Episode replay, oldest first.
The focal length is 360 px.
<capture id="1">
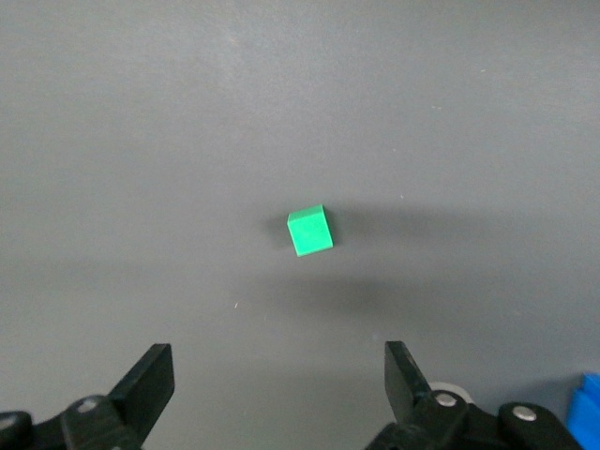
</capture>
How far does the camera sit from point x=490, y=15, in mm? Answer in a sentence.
Point x=490, y=15 lies at roughly 319 mm from the camera.

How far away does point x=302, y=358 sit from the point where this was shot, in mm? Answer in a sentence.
The z-distance from the camera to point x=302, y=358 is 409 mm.

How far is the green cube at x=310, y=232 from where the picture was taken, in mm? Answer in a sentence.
The distance from the camera to the green cube at x=310, y=232 is 341 mm.

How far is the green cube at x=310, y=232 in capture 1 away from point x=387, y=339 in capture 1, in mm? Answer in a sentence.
The straight-line distance between the green cube at x=310, y=232 in capture 1 and point x=387, y=339 in capture 1 is 159 mm.

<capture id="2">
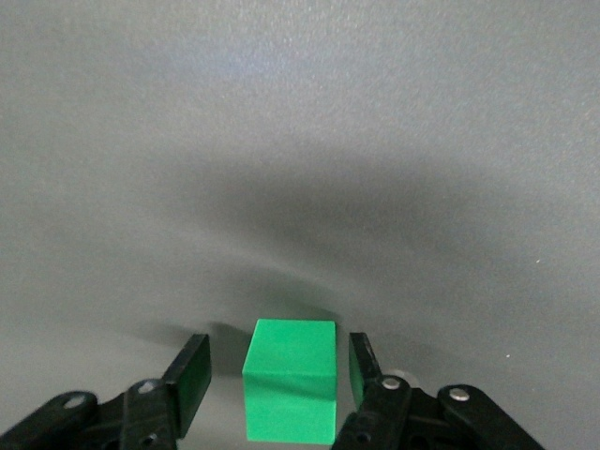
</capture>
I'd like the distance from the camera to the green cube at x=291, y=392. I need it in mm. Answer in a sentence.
In this image, the depth of the green cube at x=291, y=392 is roughly 131 mm.

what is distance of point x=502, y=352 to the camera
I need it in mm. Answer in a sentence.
Point x=502, y=352 sits 154 mm from the camera.

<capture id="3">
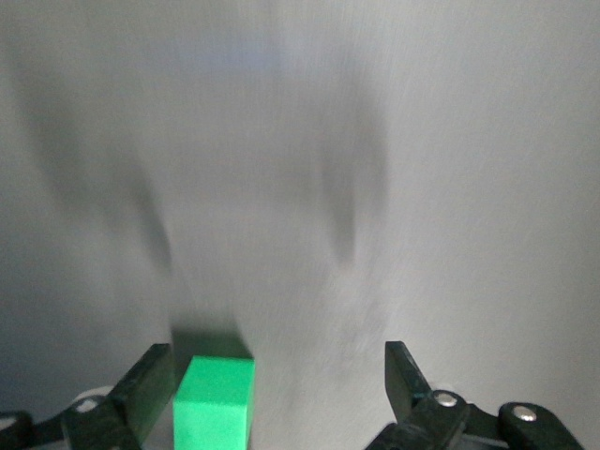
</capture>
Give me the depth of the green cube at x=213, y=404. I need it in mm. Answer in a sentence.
The distance from the camera to the green cube at x=213, y=404 is 166 mm.

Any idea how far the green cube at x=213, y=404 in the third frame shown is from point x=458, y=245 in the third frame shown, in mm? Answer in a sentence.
The actual distance between the green cube at x=213, y=404 in the third frame shown and point x=458, y=245 in the third frame shown is close to 141 mm.

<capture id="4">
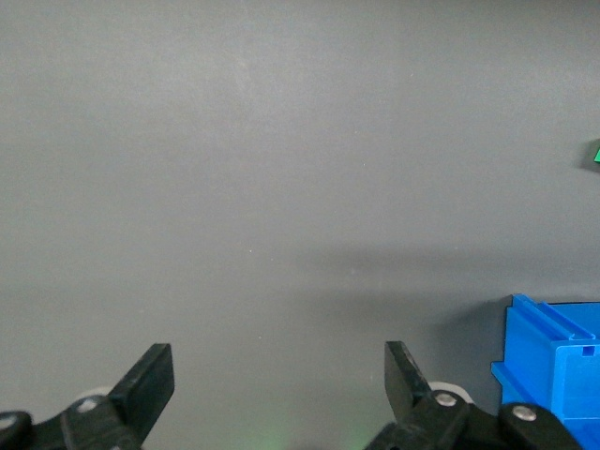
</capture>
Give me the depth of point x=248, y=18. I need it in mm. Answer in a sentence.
From the look of it, point x=248, y=18 is 485 mm from the camera.

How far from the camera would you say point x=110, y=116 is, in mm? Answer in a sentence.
The depth of point x=110, y=116 is 517 mm.

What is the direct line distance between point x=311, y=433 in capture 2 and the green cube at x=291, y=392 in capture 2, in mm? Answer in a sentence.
Point x=311, y=433 in capture 2 and the green cube at x=291, y=392 in capture 2 sit about 18 mm from each other.

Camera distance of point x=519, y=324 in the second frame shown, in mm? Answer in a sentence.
From the lens, point x=519, y=324 in the second frame shown is about 150 mm away.

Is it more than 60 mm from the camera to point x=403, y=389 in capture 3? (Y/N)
Y.

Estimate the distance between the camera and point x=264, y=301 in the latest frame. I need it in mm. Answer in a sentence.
The distance between the lens and point x=264, y=301 in the latest frame is 564 mm.

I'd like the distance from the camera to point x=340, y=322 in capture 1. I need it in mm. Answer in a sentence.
From where the picture was taken, point x=340, y=322 in capture 1 is about 397 mm away.

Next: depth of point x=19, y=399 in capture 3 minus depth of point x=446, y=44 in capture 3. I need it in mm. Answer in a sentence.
The depth gap between point x=446, y=44 in capture 3 and the farther point x=19, y=399 in capture 3 is 50 mm.

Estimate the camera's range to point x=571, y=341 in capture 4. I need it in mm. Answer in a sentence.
The image puts point x=571, y=341 in capture 4 at a depth of 417 mm.

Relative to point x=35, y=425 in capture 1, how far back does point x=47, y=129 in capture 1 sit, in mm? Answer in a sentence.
Behind point x=35, y=425 in capture 1, at a greater camera distance, sits point x=47, y=129 in capture 1, by 245 mm.

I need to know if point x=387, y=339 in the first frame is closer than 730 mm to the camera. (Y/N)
Y.

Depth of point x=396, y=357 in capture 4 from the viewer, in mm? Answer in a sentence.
Relative to the camera, point x=396, y=357 in capture 4 sits at a depth of 133 mm.

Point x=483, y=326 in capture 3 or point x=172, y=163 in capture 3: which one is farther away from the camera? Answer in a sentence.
Checking point x=483, y=326 in capture 3 against point x=172, y=163 in capture 3, the farther from the camera turns out to be point x=483, y=326 in capture 3.

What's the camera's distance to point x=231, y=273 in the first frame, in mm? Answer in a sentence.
Looking through the camera, point x=231, y=273 in the first frame is about 385 mm away.

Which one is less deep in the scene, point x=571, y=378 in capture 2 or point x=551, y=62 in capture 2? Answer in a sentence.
Between point x=571, y=378 in capture 2 and point x=551, y=62 in capture 2, the one more in the foreground is point x=551, y=62 in capture 2.

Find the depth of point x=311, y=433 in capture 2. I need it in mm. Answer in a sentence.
The range from the camera to point x=311, y=433 in capture 2 is 135 mm.

